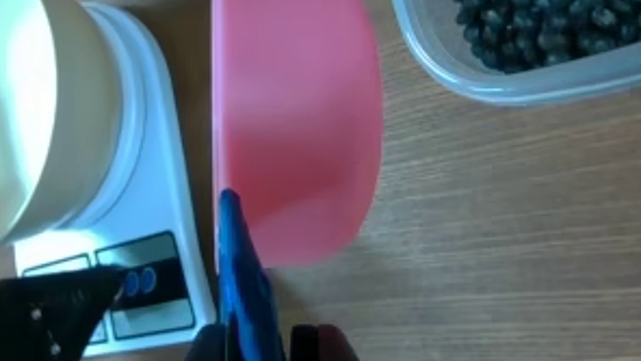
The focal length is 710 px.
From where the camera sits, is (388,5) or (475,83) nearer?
(475,83)

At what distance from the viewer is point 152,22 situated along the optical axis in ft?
1.435

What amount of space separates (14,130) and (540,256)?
1.073 ft

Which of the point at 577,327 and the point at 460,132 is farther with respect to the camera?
the point at 460,132

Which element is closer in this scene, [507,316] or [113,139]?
[507,316]

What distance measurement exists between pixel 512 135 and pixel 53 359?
0.248 m

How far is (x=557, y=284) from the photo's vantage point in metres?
0.310

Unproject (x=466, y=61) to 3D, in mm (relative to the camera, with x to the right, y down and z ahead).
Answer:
(59, -49, 284)

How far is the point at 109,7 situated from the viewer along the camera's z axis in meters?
0.426

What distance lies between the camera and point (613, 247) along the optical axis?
298 mm

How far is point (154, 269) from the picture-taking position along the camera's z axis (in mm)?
404

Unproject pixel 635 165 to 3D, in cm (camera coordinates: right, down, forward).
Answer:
(12.8, -0.7, 29.4)

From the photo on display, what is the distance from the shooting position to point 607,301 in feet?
0.985

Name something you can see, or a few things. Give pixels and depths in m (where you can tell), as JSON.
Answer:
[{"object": "white kitchen scale", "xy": [150, 94], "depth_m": 0.402}, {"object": "pink scoop", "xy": [306, 104]}]

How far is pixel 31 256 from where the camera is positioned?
1.508 ft

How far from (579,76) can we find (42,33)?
31.9cm

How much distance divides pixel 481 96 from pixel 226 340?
0.187 m

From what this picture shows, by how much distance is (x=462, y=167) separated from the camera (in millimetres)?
332
